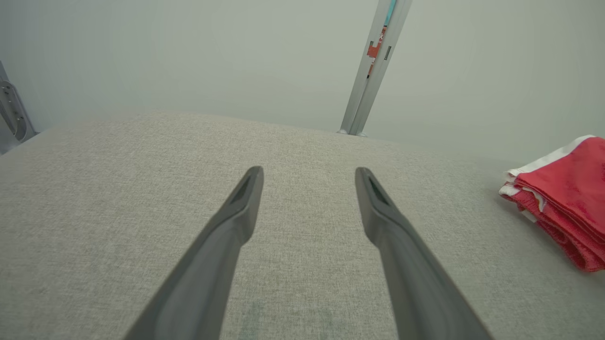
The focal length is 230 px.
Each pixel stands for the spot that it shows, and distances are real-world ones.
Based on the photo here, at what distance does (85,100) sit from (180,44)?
1.162ft

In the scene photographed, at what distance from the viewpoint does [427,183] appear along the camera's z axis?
0.317 m

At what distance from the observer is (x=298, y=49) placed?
60.4cm

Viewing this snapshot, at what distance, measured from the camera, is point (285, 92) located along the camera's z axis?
2.187 ft

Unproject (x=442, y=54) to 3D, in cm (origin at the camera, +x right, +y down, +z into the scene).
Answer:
(37.9, -29.8, 62.4)

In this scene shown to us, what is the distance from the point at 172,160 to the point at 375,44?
0.574 meters

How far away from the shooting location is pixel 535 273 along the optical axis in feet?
0.727

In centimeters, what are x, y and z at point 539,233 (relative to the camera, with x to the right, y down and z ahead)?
(29.0, 8.7, 27.4)

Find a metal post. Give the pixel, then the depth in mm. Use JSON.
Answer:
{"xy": [377, 67], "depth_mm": 639}

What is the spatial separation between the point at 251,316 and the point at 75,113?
2.872 feet

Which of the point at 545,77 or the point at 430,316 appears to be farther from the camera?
the point at 545,77

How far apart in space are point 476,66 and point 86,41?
1.057m

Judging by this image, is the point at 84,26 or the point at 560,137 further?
the point at 560,137

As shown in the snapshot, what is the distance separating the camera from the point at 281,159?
29.9 cm

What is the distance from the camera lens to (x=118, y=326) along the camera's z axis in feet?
0.438

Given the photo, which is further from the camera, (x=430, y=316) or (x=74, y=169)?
(x=74, y=169)

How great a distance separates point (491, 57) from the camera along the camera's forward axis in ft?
2.075

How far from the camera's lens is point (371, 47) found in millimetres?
610
